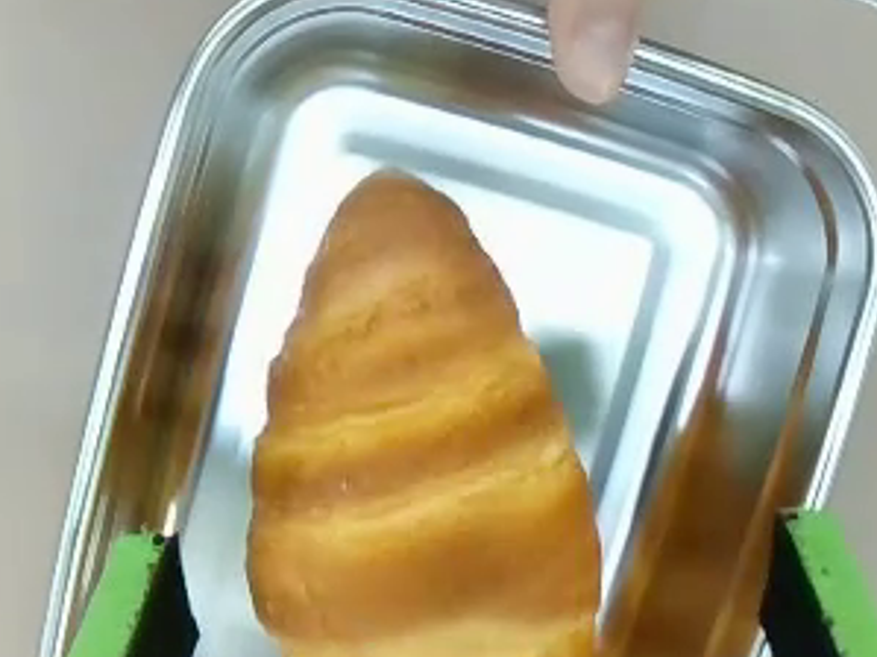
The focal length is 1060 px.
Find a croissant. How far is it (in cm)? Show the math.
Position in the image: (423, 503)
Endpoints: (253, 511), (591, 511)
Size in the image = 591 - 253 = 338 px
Physical size: about 6.4 cm
Depth = focal length * physical size / size in the image = 1060 * 6.4 / 338 = 20.1 cm
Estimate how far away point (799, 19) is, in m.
0.231
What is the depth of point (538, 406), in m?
0.198
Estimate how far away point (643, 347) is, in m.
0.230
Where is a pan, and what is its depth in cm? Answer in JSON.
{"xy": [822, 239], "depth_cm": 19.1}
